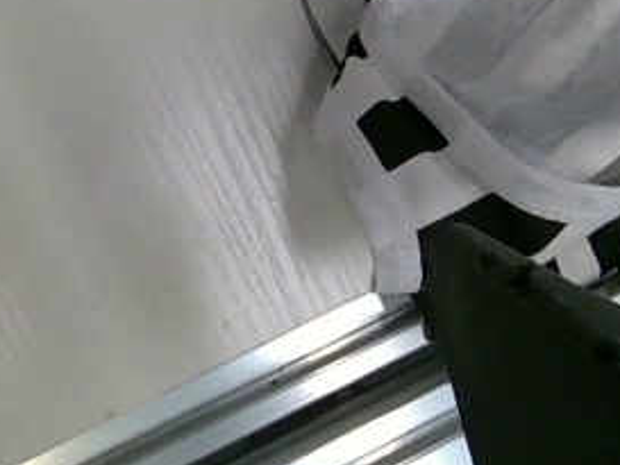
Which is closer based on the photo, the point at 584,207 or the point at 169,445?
the point at 584,207

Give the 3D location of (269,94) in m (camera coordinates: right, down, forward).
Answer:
(-0.014, -0.048, 0.302)

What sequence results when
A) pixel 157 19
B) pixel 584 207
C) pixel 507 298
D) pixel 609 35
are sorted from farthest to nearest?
pixel 157 19 > pixel 609 35 > pixel 584 207 > pixel 507 298

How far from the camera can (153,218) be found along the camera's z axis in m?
0.29

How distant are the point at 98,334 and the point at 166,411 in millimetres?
35

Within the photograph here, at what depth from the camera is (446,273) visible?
0.15 metres

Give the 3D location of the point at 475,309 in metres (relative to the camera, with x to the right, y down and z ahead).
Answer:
(0.024, 0.011, 0.138)

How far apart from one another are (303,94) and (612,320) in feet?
0.68

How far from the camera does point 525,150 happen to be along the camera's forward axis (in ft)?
0.82

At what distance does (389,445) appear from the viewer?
0.32m

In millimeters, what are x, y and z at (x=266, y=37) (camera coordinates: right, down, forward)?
(-15, -67, 301)

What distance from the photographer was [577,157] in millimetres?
247

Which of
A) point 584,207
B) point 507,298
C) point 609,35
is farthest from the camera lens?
point 609,35

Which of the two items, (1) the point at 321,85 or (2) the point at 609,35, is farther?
(1) the point at 321,85

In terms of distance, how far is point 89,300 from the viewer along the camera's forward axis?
29.2cm

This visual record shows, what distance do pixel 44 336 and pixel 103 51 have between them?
0.320 feet

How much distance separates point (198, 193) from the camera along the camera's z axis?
0.980ft

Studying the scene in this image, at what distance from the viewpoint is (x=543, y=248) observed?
0.25 metres

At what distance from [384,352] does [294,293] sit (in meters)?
0.04

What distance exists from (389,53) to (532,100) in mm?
43

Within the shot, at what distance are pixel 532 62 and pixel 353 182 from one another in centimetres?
6.6

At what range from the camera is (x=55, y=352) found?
29.0 centimetres
